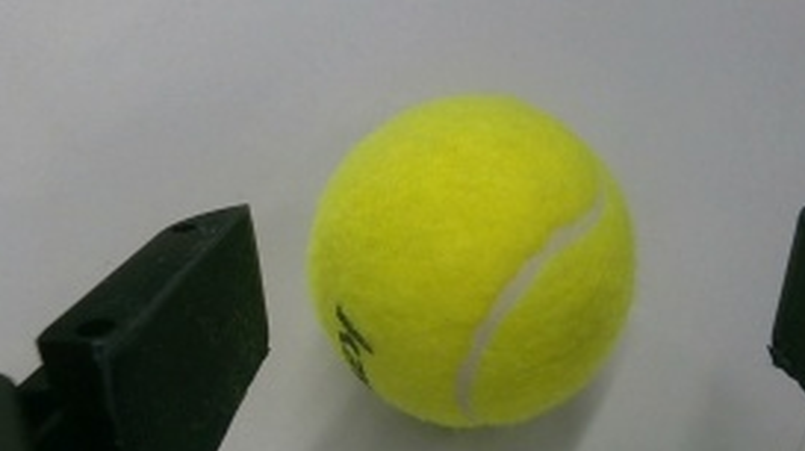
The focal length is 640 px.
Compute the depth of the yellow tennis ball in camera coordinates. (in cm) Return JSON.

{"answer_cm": 10.2}

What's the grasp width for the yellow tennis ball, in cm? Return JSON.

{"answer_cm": 6.0}

